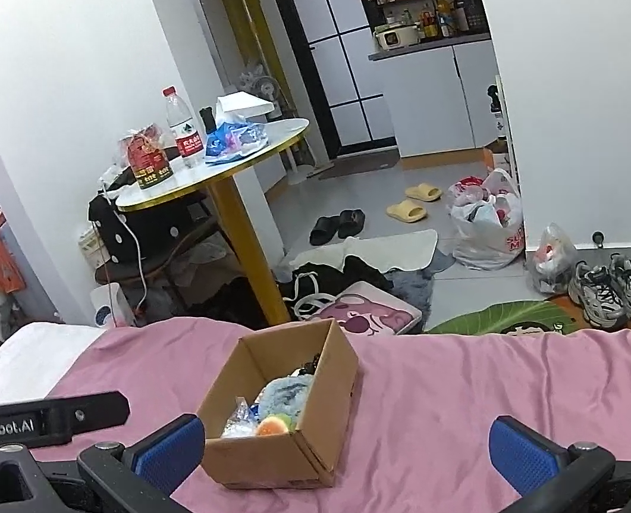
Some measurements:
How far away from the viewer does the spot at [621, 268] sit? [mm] 1057 mm
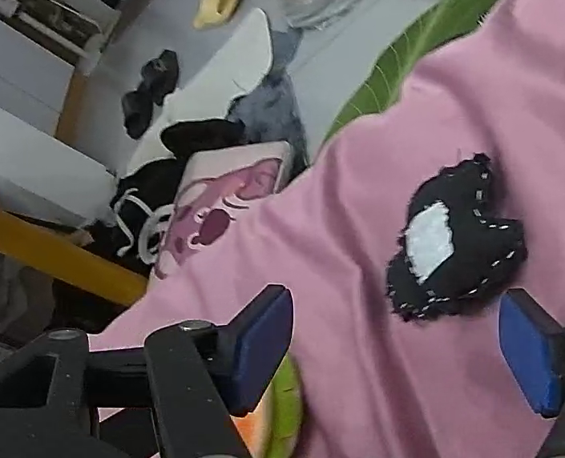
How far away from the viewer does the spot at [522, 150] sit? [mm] 192 mm
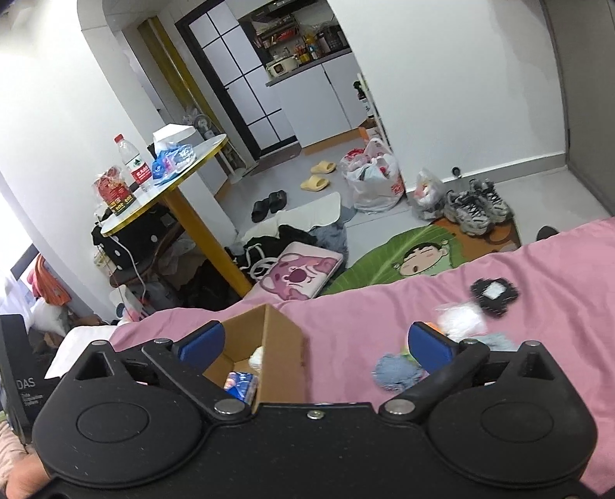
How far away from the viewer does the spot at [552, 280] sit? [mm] 272 mm
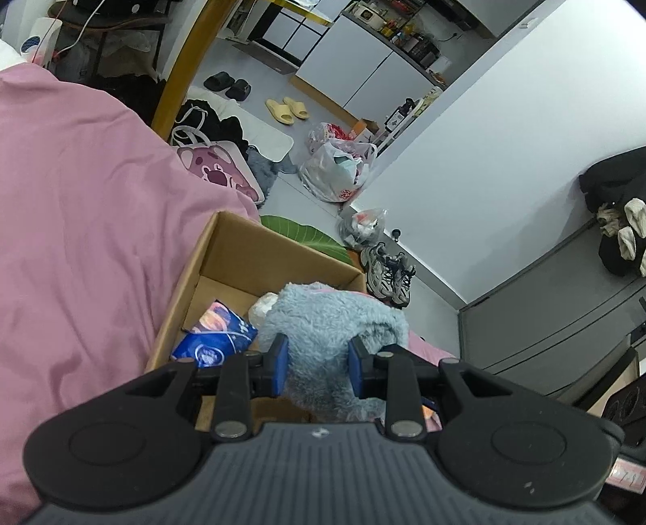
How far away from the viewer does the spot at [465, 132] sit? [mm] 980 mm
